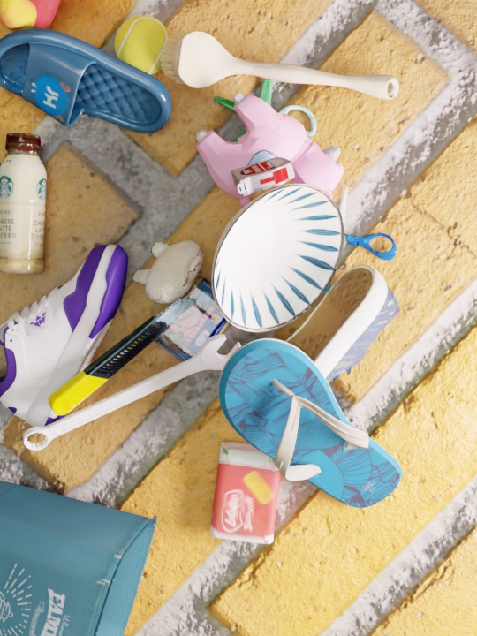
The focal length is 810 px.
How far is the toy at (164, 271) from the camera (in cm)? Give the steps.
Edges: (133, 274), (198, 274)
Actual span across the view ≈ 7.5 cm
Span in the image = 198 − 133 = 65 px
Depth = focal length × actual span ÷ span in the image = 810 × 7.5 ÷ 65 = 93.5 cm
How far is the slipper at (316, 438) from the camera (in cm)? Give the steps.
Edges: (237, 351), (369, 507)
Actual span across the view ≈ 22.4 cm
Span in the image = √((369 − 237)² + (507 − 351)²) = 204 px
Depth = focal length × actual span ÷ span in the image = 810 × 22.4 ÷ 204 = 88.9 cm
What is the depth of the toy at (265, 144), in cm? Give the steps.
Edges: (195, 147), (336, 147)
Actual span across the view ≈ 15.9 cm
Span in the image = 336 − 195 = 141 px
Depth = focal length × actual span ÷ span in the image = 810 × 15.9 ÷ 141 = 91.3 cm
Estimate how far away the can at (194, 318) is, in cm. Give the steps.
Edges: (210, 283), (164, 348)
Actual span across the view ≈ 9.4 cm
Span in the image = √((210 − 164)² + (348 − 283)²) = 80 px
Depth = focal length × actual span ÷ span in the image = 810 × 9.4 ÷ 80 = 95.2 cm
